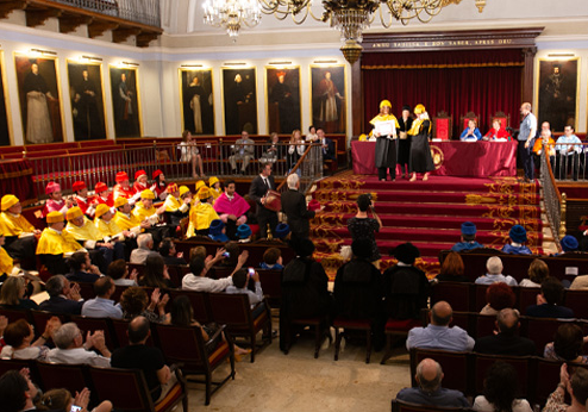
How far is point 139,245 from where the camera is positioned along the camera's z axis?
7.75 m

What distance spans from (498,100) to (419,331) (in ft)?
40.5

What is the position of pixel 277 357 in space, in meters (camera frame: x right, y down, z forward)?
(-0.16, 1.75, 6.37)

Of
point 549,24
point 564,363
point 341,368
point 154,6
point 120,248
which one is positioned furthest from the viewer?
point 154,6

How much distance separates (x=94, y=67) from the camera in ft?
54.7

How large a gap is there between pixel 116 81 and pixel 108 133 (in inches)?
65.0

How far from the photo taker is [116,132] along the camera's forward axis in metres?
17.5

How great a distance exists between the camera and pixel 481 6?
581 inches

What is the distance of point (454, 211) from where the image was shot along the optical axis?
10.1 meters

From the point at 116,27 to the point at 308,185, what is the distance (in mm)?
8978

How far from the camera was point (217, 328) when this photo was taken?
19.3 feet

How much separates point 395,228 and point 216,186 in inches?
139

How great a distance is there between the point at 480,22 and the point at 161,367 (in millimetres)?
13770

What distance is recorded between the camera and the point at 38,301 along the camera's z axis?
27.6ft

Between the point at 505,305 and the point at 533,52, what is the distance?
1196cm

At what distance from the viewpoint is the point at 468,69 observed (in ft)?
50.8

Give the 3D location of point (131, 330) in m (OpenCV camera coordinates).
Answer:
(-1.26, 0.98, 4.53)

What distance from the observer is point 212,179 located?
36.4ft

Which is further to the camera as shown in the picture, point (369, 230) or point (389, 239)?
point (389, 239)

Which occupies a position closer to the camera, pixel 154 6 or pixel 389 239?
pixel 389 239

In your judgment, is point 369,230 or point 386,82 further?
point 386,82

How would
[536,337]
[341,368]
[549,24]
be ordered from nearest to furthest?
[536,337], [341,368], [549,24]

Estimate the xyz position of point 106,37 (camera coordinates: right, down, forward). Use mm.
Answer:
(-5586, -5116, 17336)
